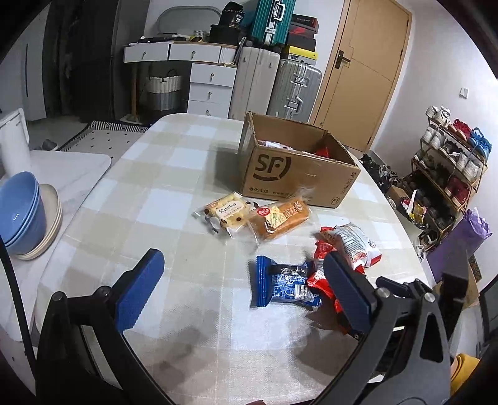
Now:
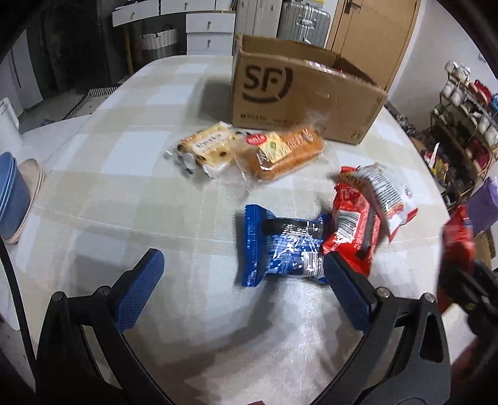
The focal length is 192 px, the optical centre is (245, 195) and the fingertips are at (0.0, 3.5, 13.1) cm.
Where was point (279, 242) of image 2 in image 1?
[280, 279]
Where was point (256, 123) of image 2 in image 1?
[260, 194]
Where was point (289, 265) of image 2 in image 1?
[286, 292]
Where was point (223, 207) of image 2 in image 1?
[240, 257]
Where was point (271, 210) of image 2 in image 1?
[274, 259]
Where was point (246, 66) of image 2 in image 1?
[259, 154]
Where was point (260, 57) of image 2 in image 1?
[269, 149]
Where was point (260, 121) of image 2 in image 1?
[264, 193]
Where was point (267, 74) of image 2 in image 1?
[273, 161]
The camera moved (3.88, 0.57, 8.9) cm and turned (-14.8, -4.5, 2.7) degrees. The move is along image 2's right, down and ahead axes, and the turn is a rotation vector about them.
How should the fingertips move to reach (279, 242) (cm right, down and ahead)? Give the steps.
Match in image 1: (280, 279)
Lens distortion: too large to triangulate
Estimated depth ≈ 14.8 cm
Right of the camera = (x - centre x) * depth / focal length = (279 - 245) * 14.8 / 192 = 2.6 cm
Down from the camera = (y - centre y) * depth / focal length = (242 - 195) * 14.8 / 192 = 3.6 cm
Offset = (right, down, depth) - fingertips = (2.6, 3.6, 14.8) - (0.0, 3.5, 13.1) = (2.6, 0.1, 1.7) cm
Between the fingers? no
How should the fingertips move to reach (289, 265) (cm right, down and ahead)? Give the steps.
Match in image 1: (286, 292)
Lens distortion: too large to triangulate
Estimated depth ≈ 14.1 cm
Right of the camera ≈ 3.4 cm
Down from the camera ≈ 5.5 cm
Offset = (right, down, depth) - fingertips = (3.4, 5.5, 14.1) - (0.0, 3.5, 13.1) = (3.4, 2.0, 1.0) cm
Between the fingers? no
